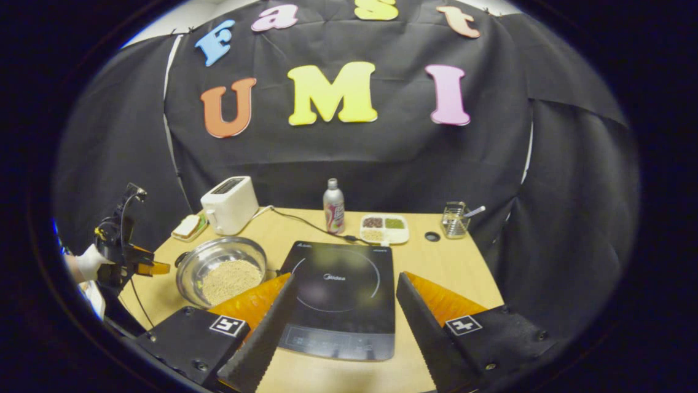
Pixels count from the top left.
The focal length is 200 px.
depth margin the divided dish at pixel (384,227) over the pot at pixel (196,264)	267 millimetres
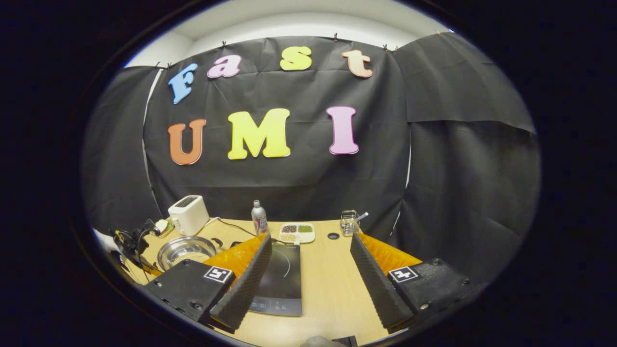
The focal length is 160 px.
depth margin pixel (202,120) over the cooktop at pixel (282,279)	356 millimetres
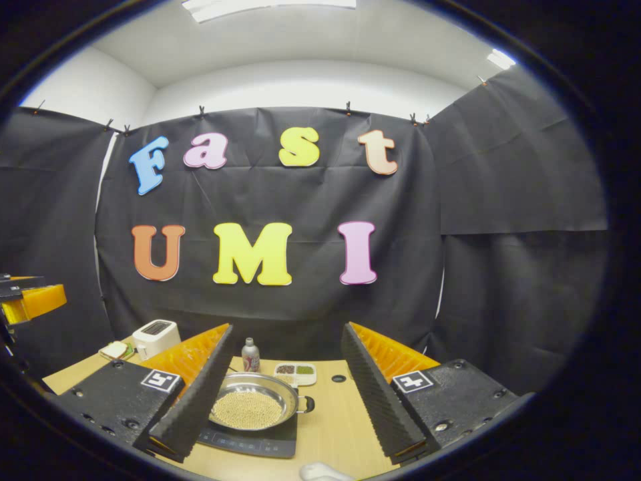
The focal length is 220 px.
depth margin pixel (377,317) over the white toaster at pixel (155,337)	384 millimetres
